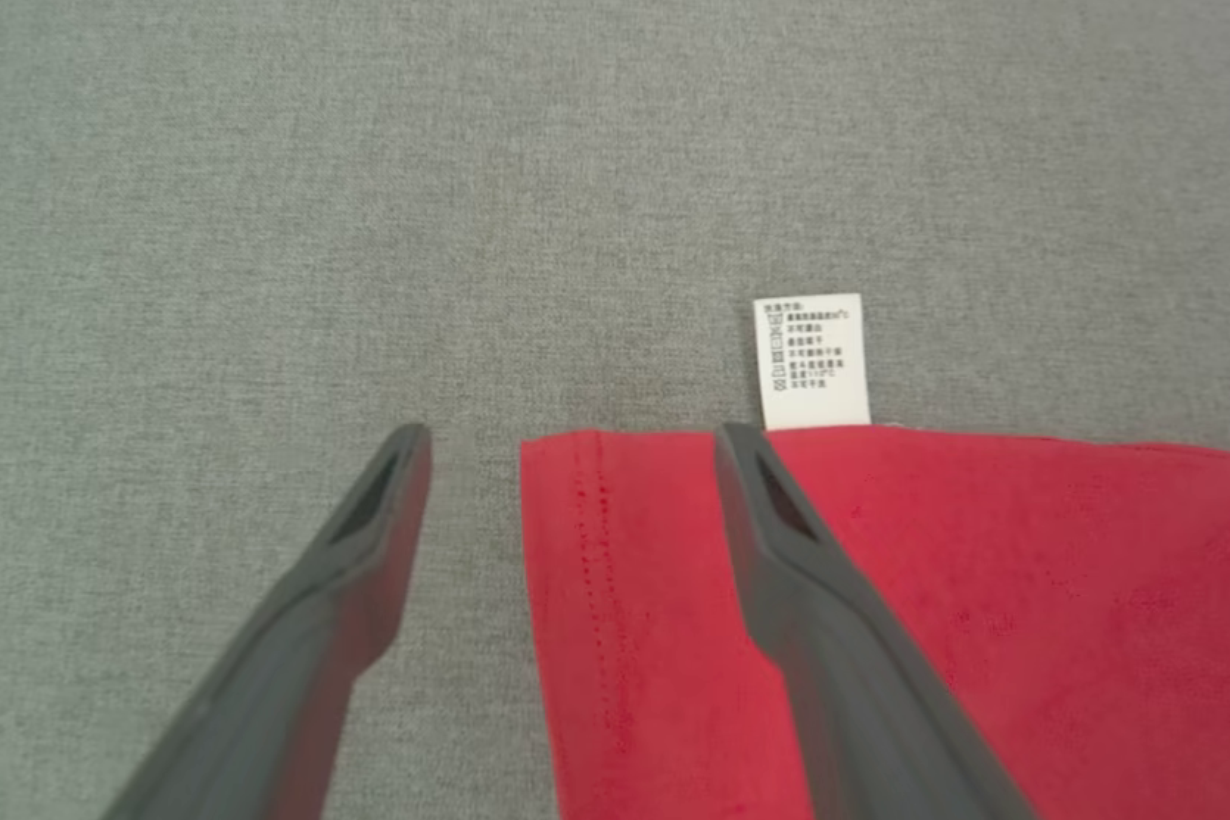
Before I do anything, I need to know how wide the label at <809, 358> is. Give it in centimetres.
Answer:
approx. 2.6 centimetres
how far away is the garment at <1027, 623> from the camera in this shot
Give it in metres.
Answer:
approx. 0.150 metres
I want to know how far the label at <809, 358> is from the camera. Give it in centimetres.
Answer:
approx. 17.1 centimetres
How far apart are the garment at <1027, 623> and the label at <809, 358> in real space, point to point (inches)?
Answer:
approx. 2.9 inches
